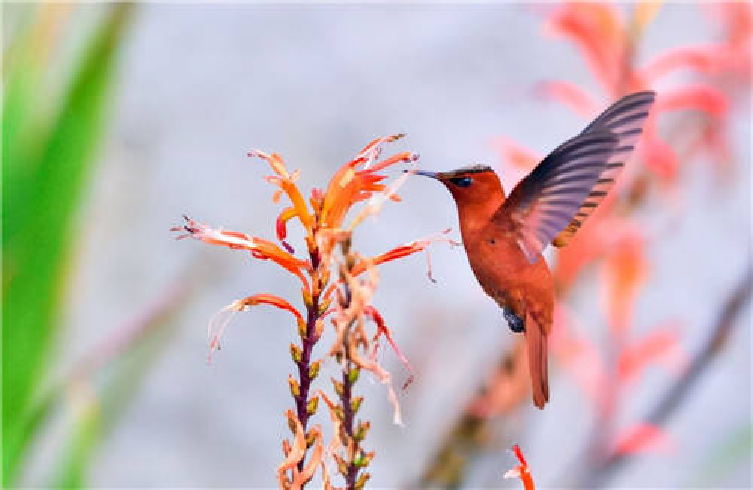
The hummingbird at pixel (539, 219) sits 64.8 centimeters from the camera.
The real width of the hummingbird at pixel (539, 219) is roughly 6.5 centimeters.
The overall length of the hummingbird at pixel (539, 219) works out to 10.3 centimeters.
